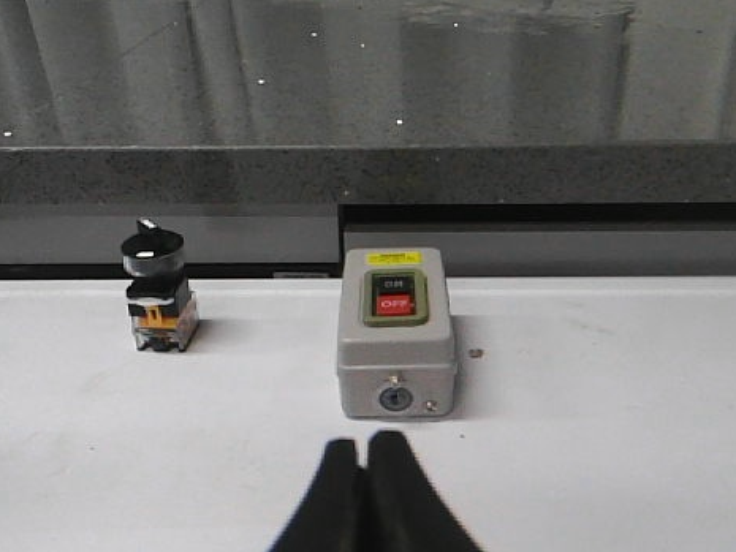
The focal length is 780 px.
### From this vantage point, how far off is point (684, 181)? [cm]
48.1 centimetres.

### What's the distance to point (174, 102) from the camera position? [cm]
58.3 centimetres.

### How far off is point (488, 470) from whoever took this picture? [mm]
363 millimetres.

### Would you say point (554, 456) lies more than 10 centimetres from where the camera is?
Yes.

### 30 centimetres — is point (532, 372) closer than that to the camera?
No.

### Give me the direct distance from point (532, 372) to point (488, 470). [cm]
8.6 centimetres.

